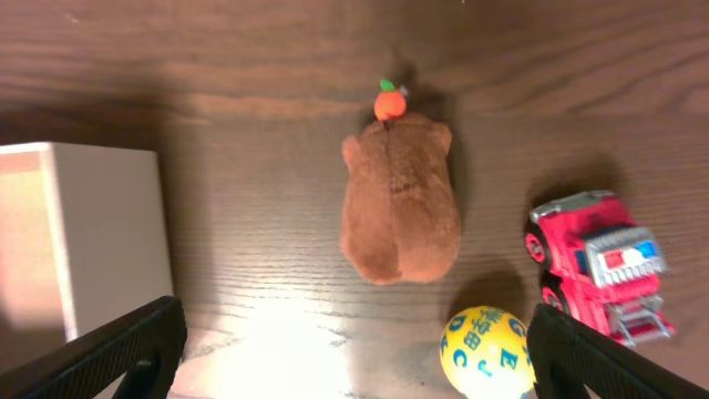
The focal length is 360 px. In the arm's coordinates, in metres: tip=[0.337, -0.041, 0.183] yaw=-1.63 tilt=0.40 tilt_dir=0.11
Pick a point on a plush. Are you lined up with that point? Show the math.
Plush: pixel (400, 238)
Going straight down, the gripper lands at: (367, 247)
Offset right in the picture ≈ 0.021 m
Offset up in the picture ≈ 0.006 m
Picture right, in the arm's axes = (cos(yaw), sin(yaw)) = (cos(-1.63), sin(-1.63)) = (-0.059, -0.998)
Picture up, in the arm's axes = (-sin(yaw), cos(yaw)) = (0.998, -0.059)
Move = offset right * picture right + offset up * picture up = 0.021 * (-0.059, -0.998) + 0.006 * (0.998, -0.059) = (0.005, -0.021) m
New position = tip + move = (0.337, -0.041) + (0.005, -0.021) = (0.342, -0.062) m
Length of the move = sqrt(0.005^2 + (-0.021)^2) = 0.022 m
Lined up (within 0.02 m)? 0.022 >= 0.02, so no
